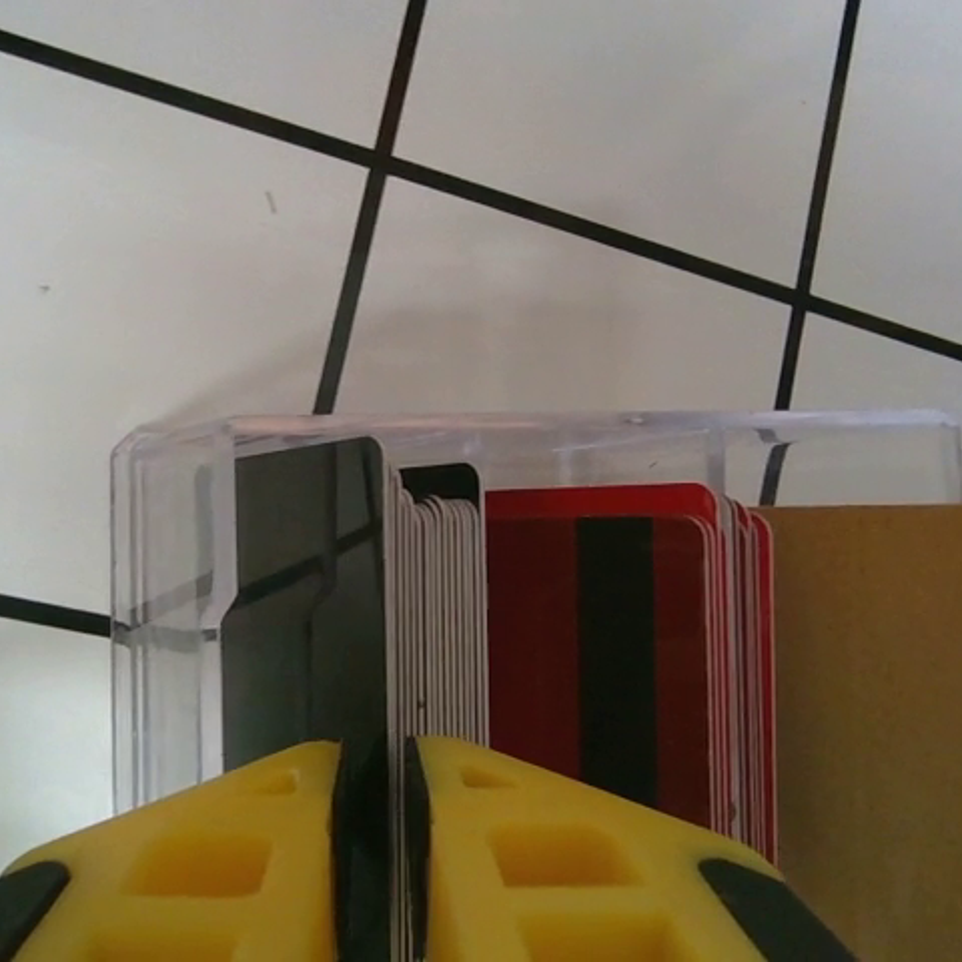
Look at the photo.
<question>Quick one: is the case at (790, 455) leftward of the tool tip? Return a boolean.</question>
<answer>false</answer>
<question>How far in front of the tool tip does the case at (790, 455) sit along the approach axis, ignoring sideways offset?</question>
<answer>0.091 metres</answer>
